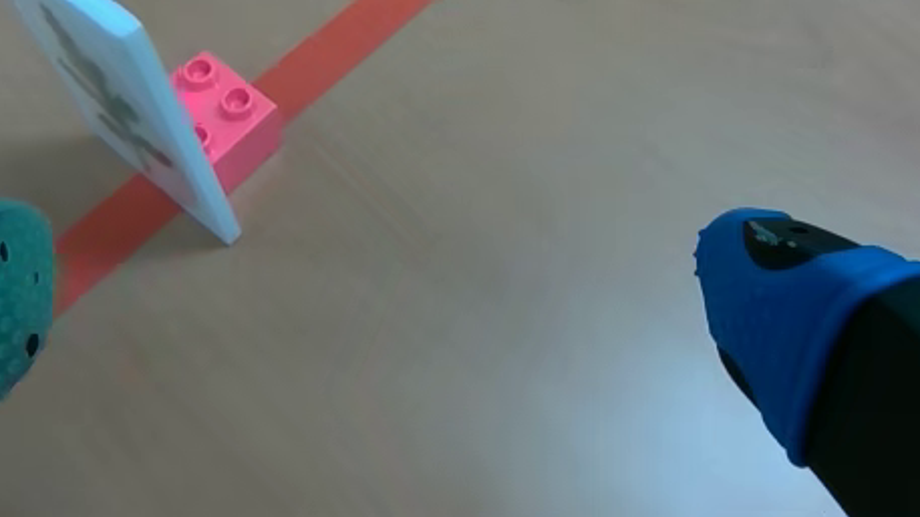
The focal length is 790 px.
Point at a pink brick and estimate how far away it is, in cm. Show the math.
Location: (234, 119)
Opposite edges: (202, 53), (259, 166)
Apparent size = √((259 − 202)² + (166 − 53)²) = 127 px
True size ≈ 3.7 cm
Depth = focal length × true size / apparent size = 790 × 3.7 / 127 = 23.0 cm
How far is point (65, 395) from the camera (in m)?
0.211
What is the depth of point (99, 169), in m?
0.242
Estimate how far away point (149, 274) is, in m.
0.227
